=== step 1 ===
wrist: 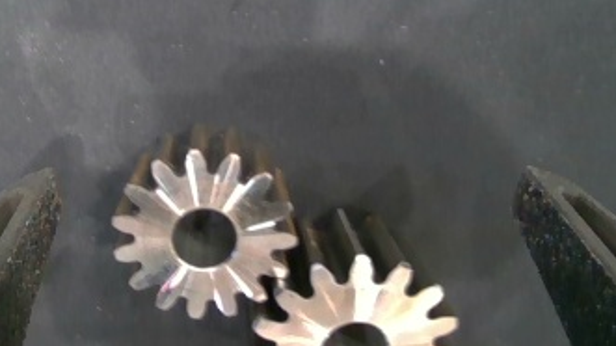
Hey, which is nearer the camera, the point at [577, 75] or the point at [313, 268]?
point at [313, 268]
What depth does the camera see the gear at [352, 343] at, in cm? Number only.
15.1
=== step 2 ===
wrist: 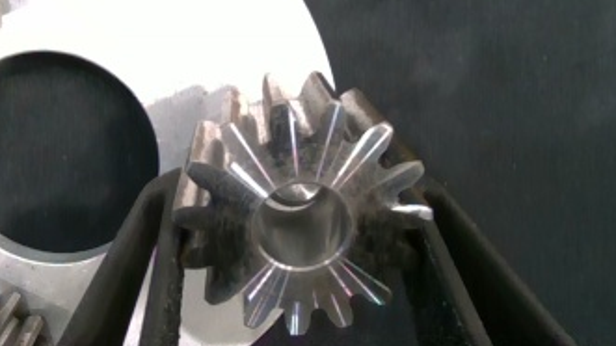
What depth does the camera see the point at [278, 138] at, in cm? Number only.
10.2
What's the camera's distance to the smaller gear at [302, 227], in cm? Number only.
10.4
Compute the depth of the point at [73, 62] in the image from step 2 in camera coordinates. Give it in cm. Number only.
13.5
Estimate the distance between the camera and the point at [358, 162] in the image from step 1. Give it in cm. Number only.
16.1
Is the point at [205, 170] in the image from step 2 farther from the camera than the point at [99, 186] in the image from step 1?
no
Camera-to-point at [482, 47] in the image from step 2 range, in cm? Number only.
15.2
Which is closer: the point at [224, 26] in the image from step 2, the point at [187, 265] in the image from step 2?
point at [187, 265] in the image from step 2
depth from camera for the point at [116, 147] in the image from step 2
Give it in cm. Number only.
14.2
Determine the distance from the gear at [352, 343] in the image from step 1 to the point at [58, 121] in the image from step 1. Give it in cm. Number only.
9.2
